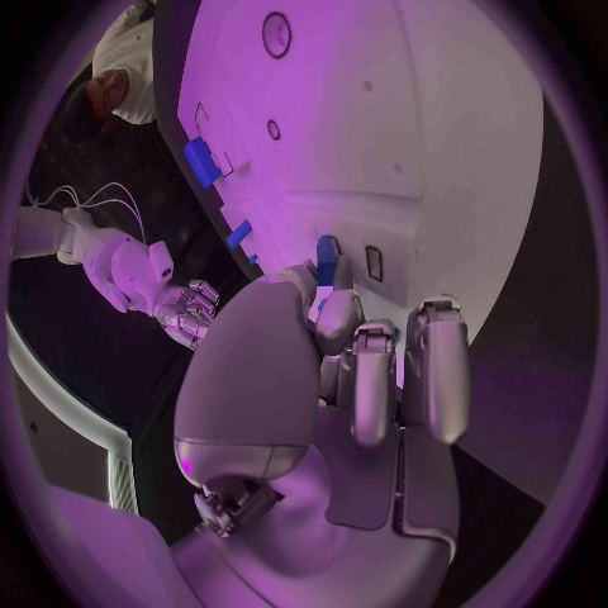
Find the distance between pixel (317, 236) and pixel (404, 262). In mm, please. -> roughly 77 mm
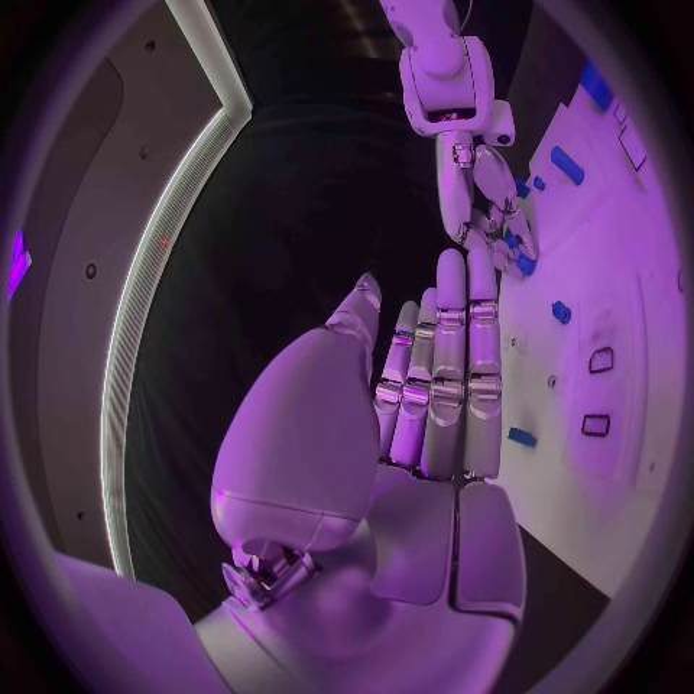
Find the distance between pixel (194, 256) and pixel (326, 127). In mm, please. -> roughly 866 mm
